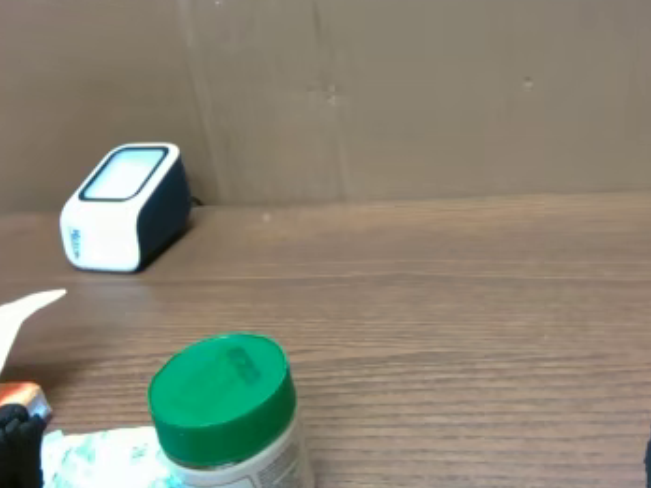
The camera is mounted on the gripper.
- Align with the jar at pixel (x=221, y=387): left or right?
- left
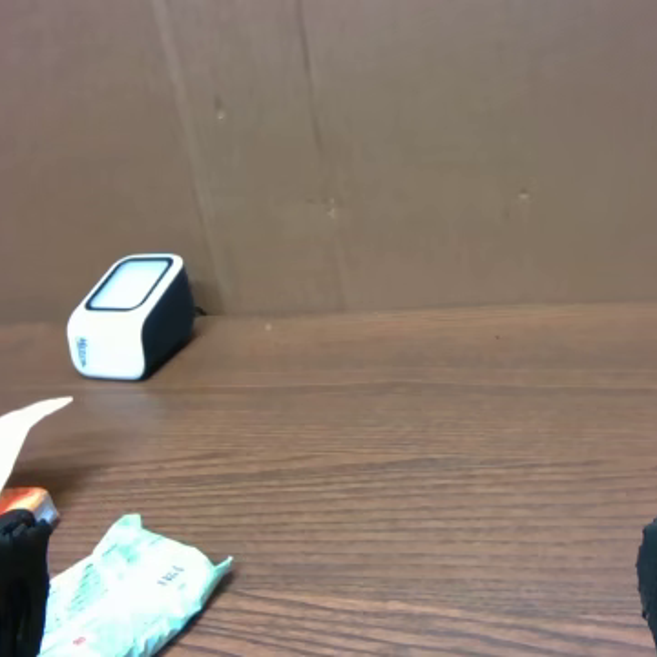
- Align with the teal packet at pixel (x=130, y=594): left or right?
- left
